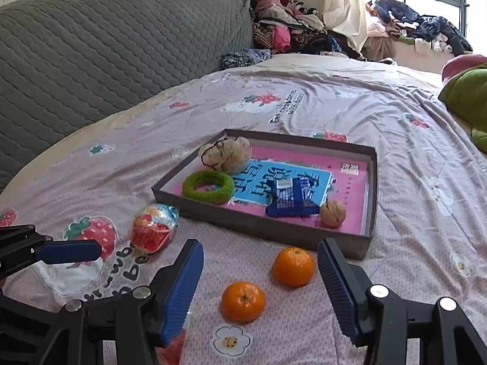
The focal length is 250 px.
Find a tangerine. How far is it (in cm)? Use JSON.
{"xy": [294, 266], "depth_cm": 22.4}
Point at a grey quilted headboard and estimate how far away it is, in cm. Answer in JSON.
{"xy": [100, 43], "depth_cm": 67.6}
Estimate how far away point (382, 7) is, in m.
2.14
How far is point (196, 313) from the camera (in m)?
0.21
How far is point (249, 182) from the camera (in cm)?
38.6
